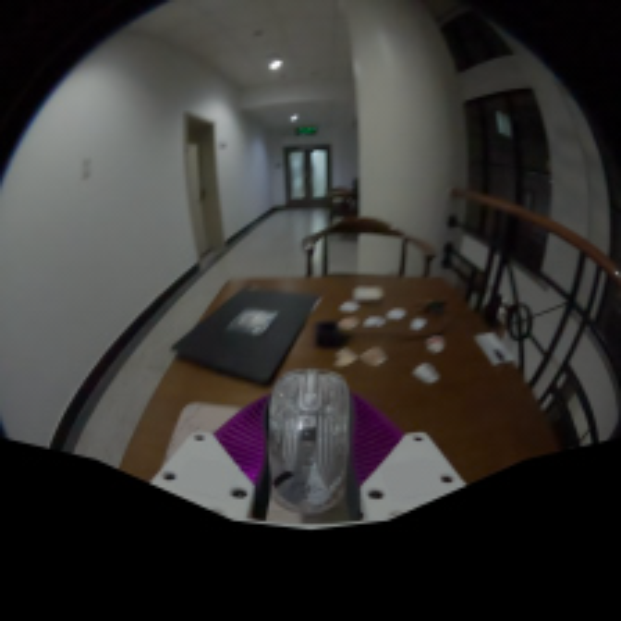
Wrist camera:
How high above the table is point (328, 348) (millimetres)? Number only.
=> 0
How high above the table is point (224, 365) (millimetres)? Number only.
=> 16
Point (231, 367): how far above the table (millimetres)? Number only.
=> 16
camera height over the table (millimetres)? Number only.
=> 305
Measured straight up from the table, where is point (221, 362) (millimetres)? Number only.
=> 15
